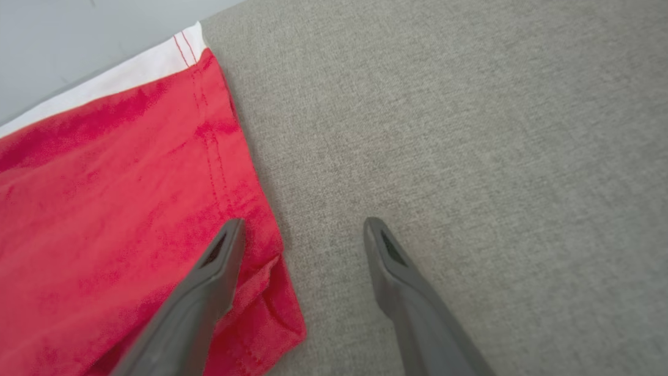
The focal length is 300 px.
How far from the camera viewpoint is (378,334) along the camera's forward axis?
0.305ft

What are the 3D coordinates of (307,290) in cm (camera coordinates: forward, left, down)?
(10.2, 0.9, 3.6)

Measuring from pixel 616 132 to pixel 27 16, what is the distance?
0.53 m

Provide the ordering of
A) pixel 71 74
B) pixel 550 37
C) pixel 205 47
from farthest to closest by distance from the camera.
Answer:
pixel 71 74, pixel 205 47, pixel 550 37

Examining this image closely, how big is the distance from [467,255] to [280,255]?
0.206 feet

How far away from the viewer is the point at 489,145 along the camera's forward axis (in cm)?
11.5

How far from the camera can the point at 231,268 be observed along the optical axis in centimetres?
8.5

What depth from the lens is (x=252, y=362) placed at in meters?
0.09

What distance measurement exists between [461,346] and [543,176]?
74mm

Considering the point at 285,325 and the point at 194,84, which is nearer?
the point at 285,325

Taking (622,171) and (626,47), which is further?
(626,47)

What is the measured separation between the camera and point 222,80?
0.15 m

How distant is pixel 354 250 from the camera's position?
0.11 meters

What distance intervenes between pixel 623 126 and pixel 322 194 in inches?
4.40

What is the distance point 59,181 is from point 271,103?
4.13 inches

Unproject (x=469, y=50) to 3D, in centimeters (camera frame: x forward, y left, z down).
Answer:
(14.1, -6.1, -6.3)

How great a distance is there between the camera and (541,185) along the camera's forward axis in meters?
0.10

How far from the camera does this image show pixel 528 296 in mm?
91

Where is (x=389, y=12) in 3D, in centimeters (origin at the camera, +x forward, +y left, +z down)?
(16.8, -3.0, -9.7)

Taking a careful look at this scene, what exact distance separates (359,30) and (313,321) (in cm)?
14.7

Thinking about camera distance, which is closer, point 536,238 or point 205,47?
point 536,238

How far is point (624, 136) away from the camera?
10.9 cm

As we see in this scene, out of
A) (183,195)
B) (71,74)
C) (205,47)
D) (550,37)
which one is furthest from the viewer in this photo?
(71,74)
